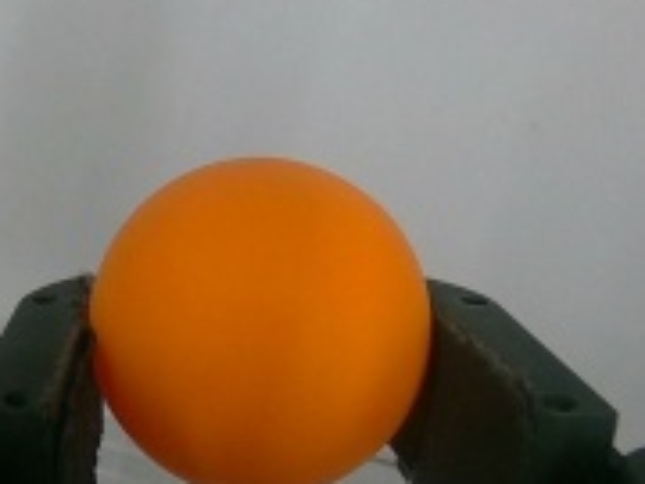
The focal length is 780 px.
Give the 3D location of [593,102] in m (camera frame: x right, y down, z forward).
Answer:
(0.083, -0.044, 0.268)

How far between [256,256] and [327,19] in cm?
21.5

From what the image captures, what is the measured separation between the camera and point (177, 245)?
7.6 centimetres

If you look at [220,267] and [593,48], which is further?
[593,48]

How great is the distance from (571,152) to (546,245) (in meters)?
0.031

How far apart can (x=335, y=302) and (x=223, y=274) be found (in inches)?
0.42

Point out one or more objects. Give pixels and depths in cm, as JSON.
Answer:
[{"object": "ball", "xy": [256, 324], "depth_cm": 7.2}]

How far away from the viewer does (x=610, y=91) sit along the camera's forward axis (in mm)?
268

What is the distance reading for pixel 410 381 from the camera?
82 millimetres

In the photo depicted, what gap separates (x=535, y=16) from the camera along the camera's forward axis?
27.1cm

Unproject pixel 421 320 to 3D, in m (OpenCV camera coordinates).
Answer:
(0.010, 0.008, 0.083)

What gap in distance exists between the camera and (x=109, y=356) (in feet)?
0.256

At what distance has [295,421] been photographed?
0.073 m

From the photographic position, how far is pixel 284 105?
27.4 centimetres

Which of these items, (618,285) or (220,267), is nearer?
(220,267)

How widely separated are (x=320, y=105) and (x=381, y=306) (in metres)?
0.203

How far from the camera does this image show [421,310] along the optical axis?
83mm
